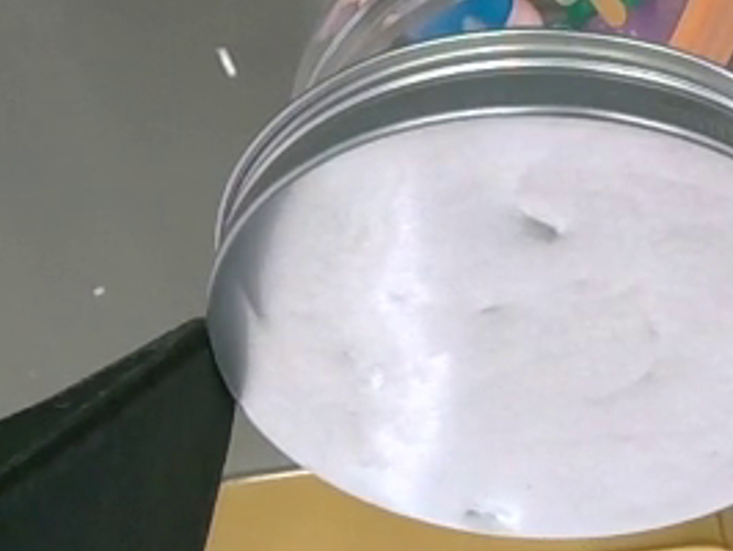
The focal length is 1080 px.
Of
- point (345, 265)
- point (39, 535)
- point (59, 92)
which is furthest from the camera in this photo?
point (59, 92)

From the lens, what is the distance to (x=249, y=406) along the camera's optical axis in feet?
0.472

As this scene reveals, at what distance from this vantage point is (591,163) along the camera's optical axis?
11.0 centimetres

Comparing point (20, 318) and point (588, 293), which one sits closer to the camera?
point (588, 293)

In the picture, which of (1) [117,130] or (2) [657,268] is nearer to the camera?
(2) [657,268]

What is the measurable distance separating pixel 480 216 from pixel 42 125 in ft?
0.576

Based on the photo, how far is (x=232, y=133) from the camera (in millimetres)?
266

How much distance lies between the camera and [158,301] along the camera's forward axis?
313mm

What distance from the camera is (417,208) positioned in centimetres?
11.7

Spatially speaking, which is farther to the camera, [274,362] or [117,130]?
[117,130]

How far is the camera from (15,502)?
0.097 m

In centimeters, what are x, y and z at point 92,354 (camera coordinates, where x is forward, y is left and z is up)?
(33.1, 7.7, -2.2)

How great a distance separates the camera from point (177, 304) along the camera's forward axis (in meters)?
0.313

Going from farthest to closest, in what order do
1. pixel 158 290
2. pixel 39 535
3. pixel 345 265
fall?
1. pixel 158 290
2. pixel 345 265
3. pixel 39 535

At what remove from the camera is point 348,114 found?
117 millimetres

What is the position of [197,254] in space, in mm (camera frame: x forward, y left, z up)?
(298, 43, 6)

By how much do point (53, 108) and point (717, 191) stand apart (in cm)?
18.9

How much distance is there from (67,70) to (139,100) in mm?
16

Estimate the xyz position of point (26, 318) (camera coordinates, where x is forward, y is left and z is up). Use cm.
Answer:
(32.0, 9.2, -1.1)

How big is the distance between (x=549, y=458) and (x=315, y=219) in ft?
0.148

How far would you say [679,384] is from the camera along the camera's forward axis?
5.03 inches

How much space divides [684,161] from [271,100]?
0.161m

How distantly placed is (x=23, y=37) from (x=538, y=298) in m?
0.165
